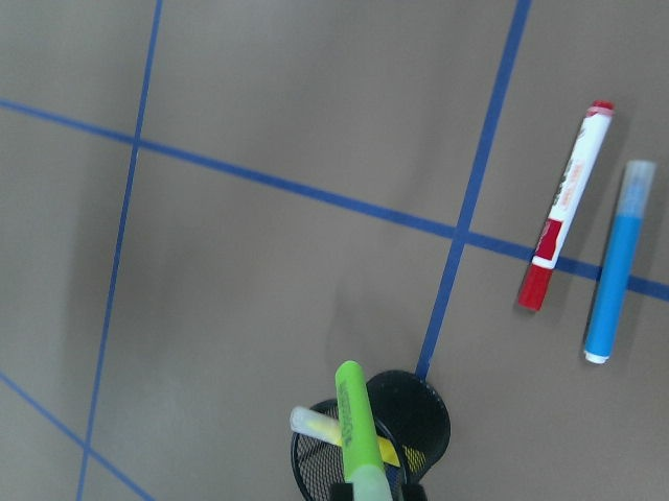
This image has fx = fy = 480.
The distance between the camera and the blue marker pen comes out to 0.306 m.
From one end to the other, the blue marker pen is roughly 0.135 m.
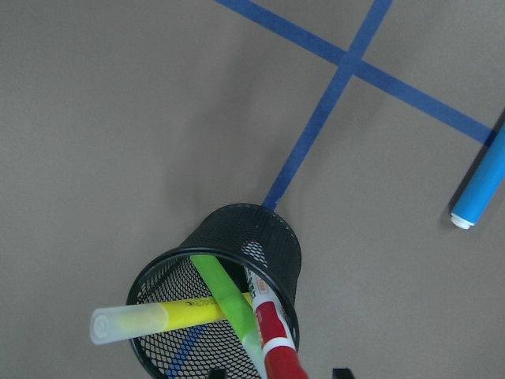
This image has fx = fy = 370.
The distance between the camera and the blue marker pen comes out to 0.225 m.
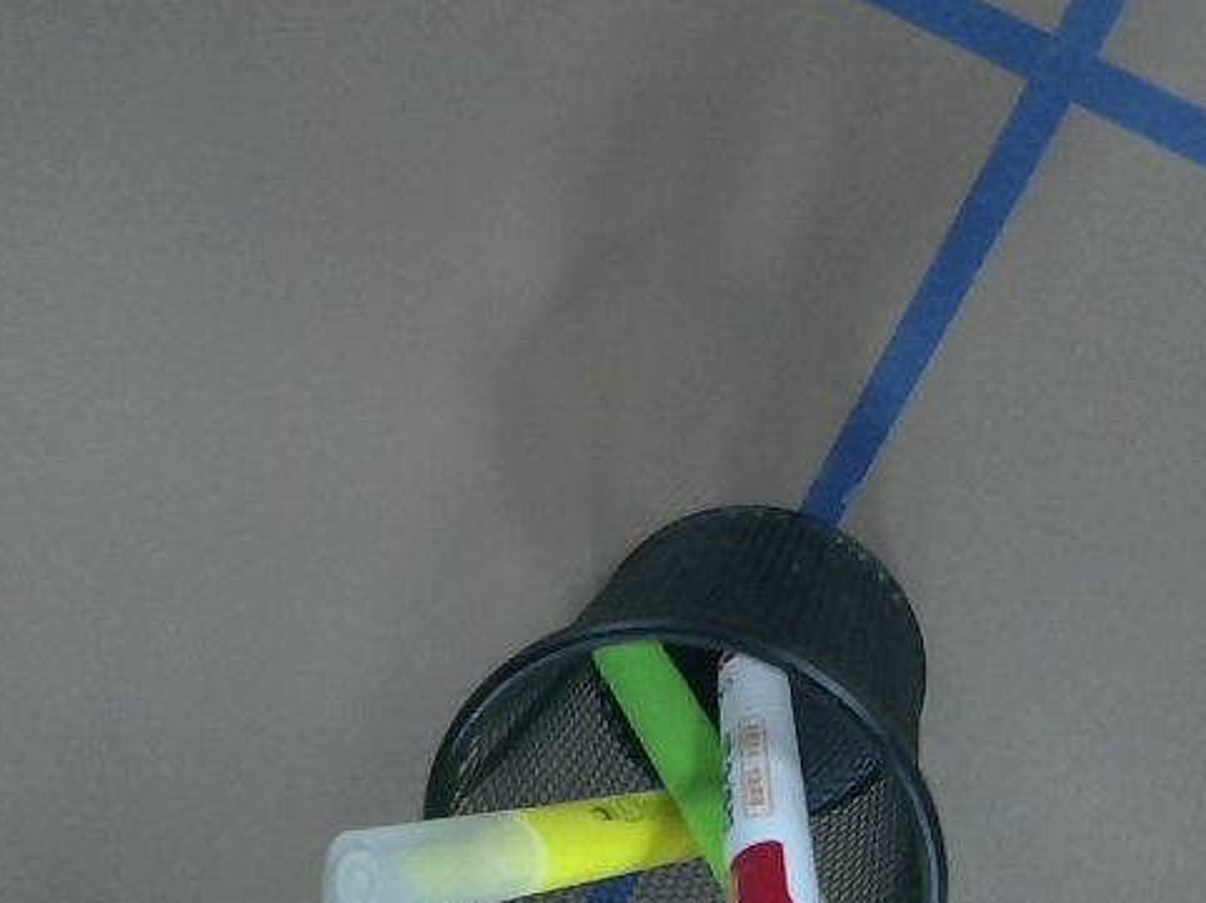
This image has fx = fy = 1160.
The distance between the camera and the yellow highlighter comes out to 0.184 m.
